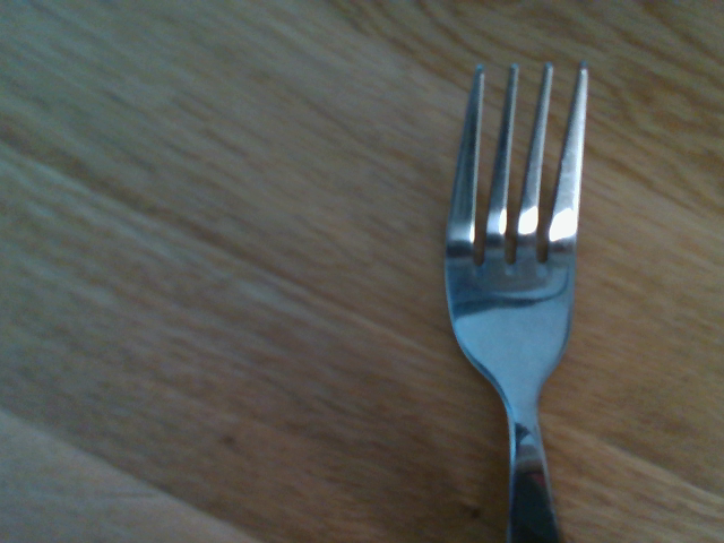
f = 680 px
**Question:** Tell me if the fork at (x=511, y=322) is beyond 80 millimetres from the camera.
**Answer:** Yes.

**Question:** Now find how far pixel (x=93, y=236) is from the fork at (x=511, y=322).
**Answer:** Approximately 87 millimetres.

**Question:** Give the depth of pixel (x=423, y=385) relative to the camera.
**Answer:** Looks like 143 millimetres.

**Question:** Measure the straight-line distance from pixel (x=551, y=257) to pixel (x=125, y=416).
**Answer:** approx 93 millimetres

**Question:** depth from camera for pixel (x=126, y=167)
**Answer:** Approximately 142 millimetres.

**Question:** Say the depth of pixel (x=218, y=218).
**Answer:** Somewhere near 142 millimetres.

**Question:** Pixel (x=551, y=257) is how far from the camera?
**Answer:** Looks like 142 millimetres.

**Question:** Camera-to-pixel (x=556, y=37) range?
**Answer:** Its depth is about 145 millimetres.

